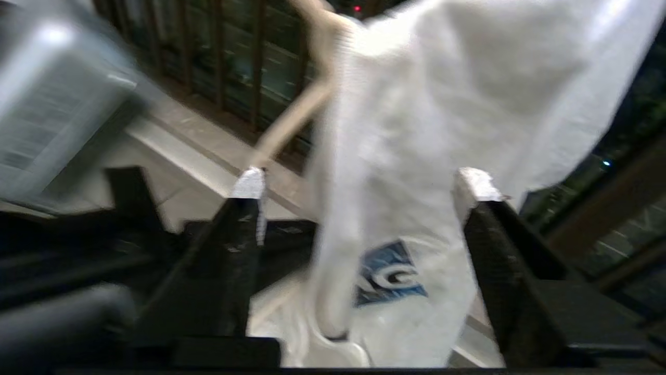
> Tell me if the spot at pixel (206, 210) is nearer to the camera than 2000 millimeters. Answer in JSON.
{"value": true}
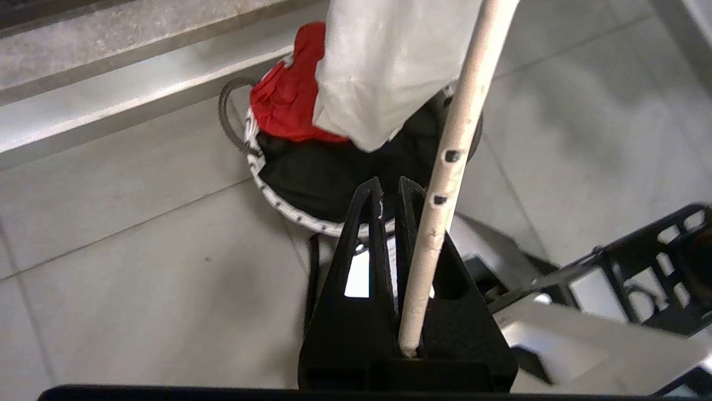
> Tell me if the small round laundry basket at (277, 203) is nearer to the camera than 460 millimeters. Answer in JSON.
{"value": false}
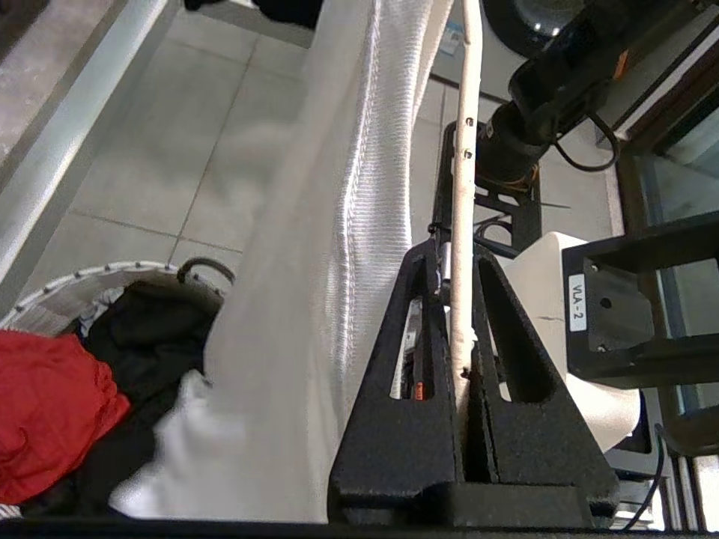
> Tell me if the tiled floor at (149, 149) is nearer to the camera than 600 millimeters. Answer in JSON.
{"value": false}
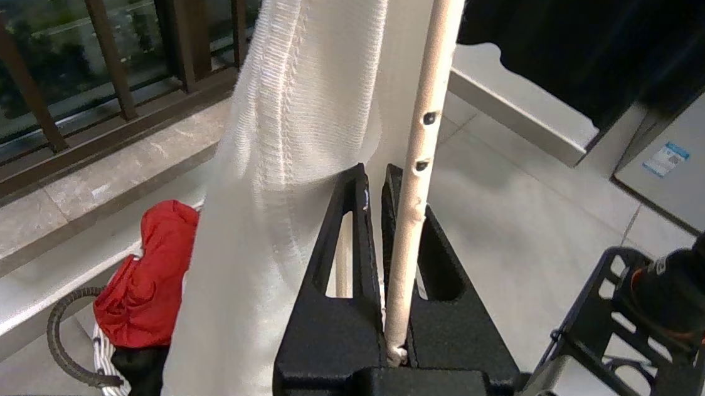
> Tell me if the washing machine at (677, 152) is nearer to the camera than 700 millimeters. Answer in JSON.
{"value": false}
